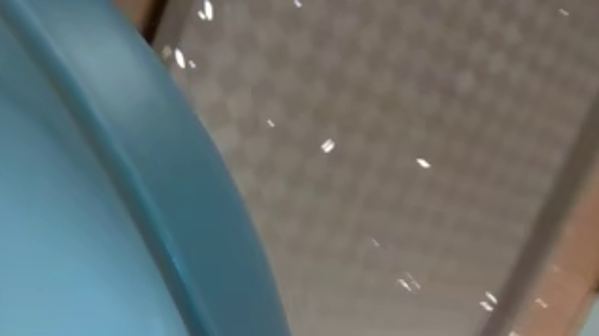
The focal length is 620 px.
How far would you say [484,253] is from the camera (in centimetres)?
40.5

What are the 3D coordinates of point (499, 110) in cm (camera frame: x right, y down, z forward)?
(11.9, -3.4, 36.9)

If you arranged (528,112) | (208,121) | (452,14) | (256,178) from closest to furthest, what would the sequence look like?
(208,121) → (256,178) → (452,14) → (528,112)

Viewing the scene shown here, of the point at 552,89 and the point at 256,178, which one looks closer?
the point at 256,178

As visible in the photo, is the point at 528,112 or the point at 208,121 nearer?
the point at 208,121

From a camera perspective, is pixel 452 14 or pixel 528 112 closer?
pixel 452 14

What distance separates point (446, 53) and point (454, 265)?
0.138m

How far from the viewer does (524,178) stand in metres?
0.399

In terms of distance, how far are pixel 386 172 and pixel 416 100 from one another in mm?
43

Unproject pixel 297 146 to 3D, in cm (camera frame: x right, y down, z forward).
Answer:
(-0.1, -1.1, 31.1)

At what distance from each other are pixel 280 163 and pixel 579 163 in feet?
0.745

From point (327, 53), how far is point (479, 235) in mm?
170

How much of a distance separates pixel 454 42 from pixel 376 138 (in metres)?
0.067

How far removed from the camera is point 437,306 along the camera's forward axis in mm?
400

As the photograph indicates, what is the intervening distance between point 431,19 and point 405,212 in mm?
110

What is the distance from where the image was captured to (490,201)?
1.284ft

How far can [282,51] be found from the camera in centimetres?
29.1

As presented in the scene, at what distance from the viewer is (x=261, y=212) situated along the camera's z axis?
0.313m

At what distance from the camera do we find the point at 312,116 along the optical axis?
1.018 feet

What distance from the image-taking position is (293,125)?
1.006 feet

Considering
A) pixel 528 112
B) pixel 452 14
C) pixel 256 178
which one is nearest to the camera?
pixel 256 178

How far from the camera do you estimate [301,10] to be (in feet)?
0.945

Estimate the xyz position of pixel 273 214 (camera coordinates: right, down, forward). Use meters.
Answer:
(-0.014, 0.024, 0.318)
